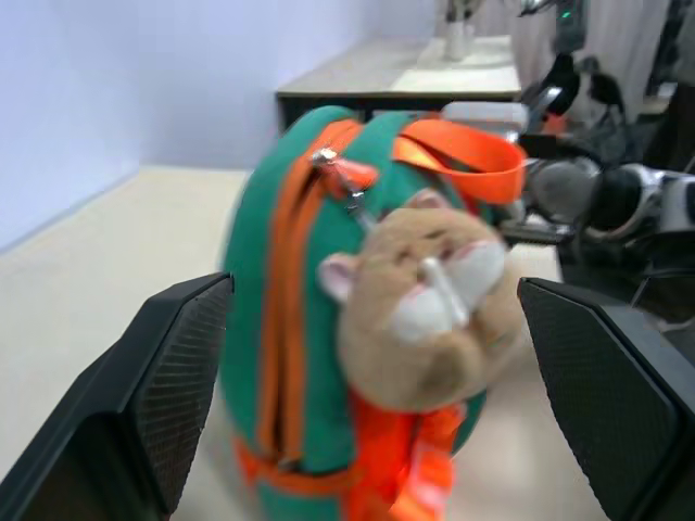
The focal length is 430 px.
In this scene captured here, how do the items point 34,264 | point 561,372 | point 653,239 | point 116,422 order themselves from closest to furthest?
point 116,422
point 561,372
point 653,239
point 34,264

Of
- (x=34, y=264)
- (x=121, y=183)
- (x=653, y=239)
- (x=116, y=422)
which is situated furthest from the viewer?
(x=121, y=183)

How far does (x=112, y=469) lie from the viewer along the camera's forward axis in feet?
0.20

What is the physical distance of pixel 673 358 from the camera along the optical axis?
0.06m

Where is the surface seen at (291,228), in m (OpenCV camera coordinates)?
(-0.024, -0.015, 0.186)

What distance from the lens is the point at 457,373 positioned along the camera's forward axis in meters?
0.16

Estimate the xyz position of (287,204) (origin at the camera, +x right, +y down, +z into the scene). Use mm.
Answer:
(-26, -25, 187)

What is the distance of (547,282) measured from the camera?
0.323 feet

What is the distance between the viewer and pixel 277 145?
0.21 meters

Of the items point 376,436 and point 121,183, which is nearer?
point 376,436

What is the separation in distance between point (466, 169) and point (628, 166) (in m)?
0.22

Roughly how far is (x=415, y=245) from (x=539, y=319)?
0.246 feet

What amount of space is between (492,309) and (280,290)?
0.09 metres

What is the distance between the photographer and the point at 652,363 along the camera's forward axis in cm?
6.3

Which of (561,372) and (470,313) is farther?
(470,313)

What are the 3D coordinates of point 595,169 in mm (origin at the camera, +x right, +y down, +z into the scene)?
(197, -74, 337)

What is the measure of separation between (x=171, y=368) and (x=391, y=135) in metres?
0.17

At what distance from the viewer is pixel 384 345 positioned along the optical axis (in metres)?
0.16

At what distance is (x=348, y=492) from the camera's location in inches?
8.04

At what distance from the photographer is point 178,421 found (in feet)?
0.23

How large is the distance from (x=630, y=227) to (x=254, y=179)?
31.3cm

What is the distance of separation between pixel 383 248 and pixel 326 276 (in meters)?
0.03
